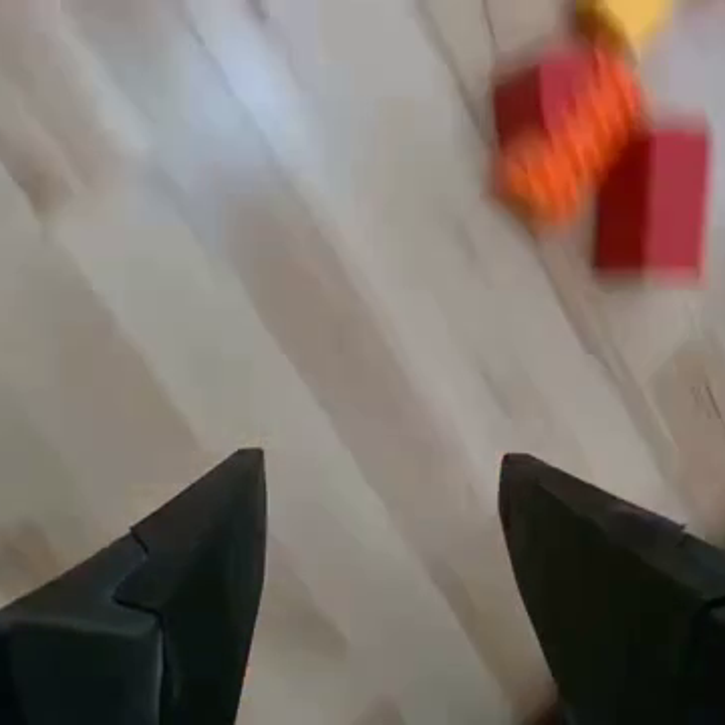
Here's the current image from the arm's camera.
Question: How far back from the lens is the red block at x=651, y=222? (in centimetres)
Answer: 25.3 cm

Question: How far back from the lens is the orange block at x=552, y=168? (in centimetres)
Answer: 24.5 cm

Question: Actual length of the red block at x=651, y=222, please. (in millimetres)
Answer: 56 mm

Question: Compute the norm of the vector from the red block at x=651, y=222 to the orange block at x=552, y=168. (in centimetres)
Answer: 4.6 cm

